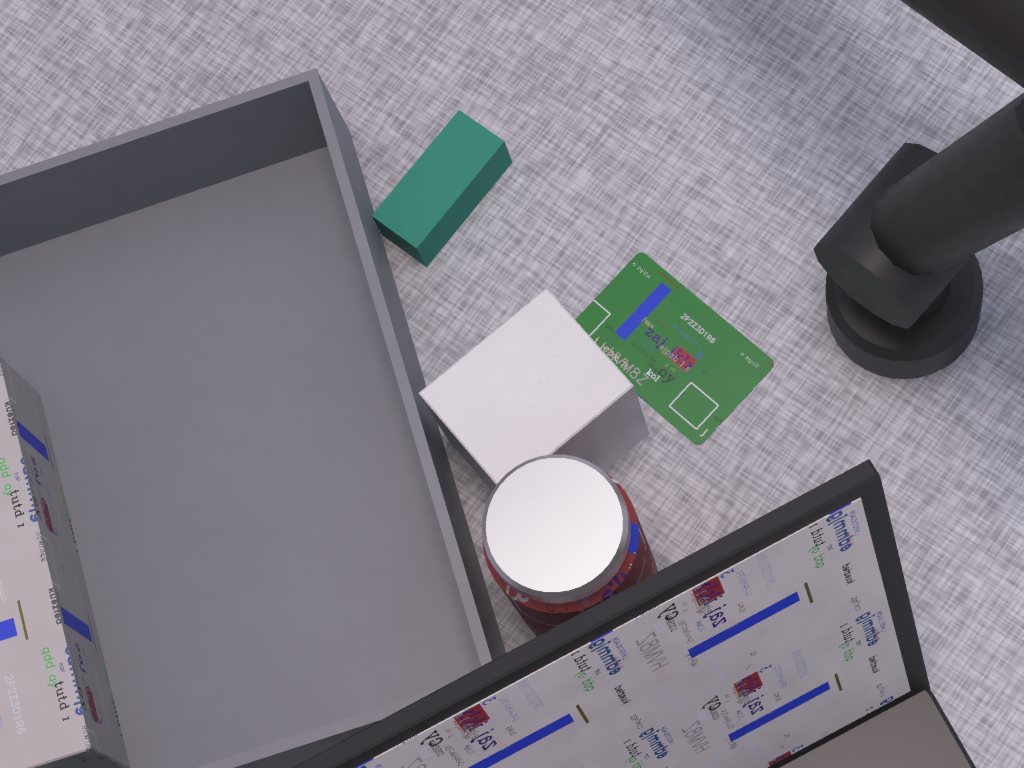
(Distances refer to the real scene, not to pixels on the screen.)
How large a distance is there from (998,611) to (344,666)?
29.6 cm

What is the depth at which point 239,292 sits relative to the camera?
1130mm

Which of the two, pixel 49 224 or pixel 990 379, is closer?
pixel 990 379

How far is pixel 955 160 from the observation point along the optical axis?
0.844 metres

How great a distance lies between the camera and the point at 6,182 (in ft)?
3.559

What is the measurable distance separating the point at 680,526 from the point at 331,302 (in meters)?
0.201

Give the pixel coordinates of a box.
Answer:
(536, 396)

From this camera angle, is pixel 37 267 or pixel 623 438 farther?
pixel 37 267

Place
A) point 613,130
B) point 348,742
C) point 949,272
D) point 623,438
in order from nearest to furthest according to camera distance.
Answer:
point 348,742 → point 949,272 → point 623,438 → point 613,130

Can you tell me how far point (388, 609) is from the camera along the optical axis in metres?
1.073

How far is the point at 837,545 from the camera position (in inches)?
33.92

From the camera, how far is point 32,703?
3.342 feet

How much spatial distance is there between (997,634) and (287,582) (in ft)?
1.061

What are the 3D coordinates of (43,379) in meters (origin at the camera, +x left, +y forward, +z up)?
(0.227, 1.132, 0.002)

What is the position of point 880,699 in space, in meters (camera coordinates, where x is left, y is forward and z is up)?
(-0.158, 1.003, -0.136)

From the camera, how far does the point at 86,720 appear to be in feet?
3.336

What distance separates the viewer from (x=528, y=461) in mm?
960

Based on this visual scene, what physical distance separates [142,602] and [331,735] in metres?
0.150

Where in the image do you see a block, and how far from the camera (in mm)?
(442, 188), 1105 mm
